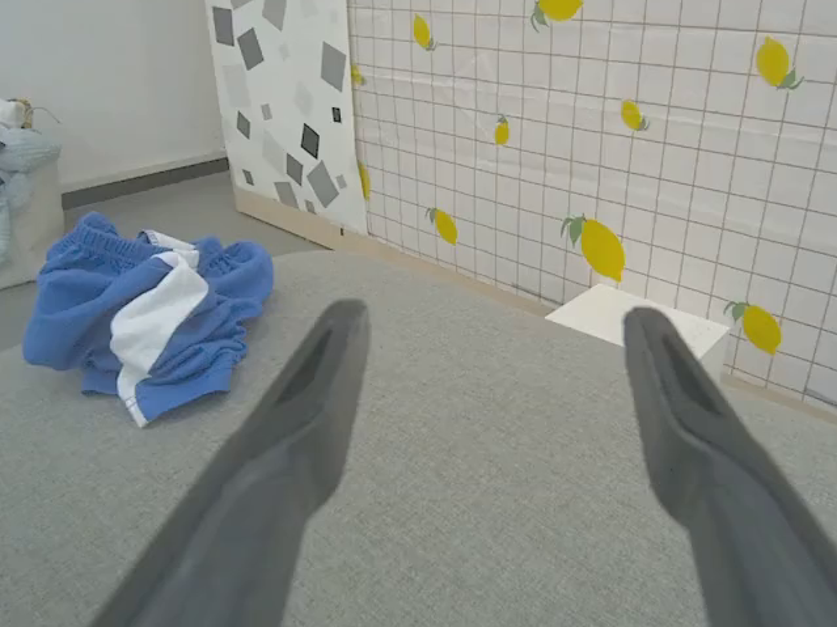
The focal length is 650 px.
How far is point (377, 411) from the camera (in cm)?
37.8
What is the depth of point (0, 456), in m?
0.355
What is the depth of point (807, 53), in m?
0.746
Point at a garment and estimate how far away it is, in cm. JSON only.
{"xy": [148, 299], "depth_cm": 38.4}
